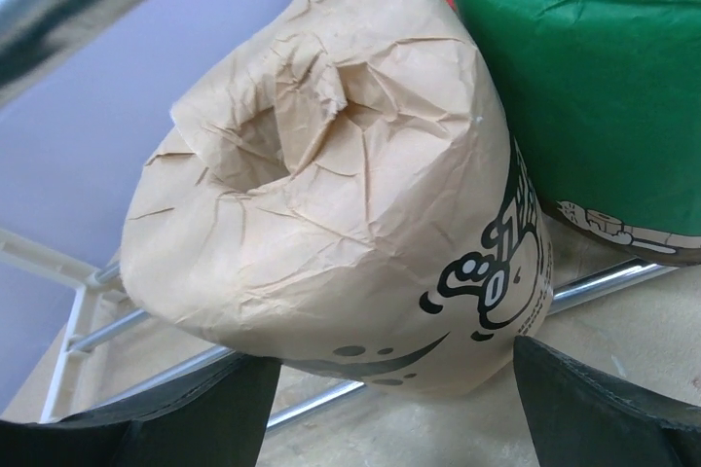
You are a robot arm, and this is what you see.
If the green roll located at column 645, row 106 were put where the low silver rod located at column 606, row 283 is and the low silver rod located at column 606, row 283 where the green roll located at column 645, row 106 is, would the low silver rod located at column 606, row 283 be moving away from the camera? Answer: no
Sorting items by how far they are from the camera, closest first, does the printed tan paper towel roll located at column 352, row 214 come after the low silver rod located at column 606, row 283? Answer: no
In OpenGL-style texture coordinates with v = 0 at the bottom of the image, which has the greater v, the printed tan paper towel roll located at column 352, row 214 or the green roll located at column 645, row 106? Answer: the green roll
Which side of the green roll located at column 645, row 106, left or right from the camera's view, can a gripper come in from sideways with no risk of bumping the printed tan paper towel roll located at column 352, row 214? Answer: right
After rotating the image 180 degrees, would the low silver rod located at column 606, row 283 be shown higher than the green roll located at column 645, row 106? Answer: yes
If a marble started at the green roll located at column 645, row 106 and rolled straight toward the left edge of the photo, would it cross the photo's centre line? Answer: yes
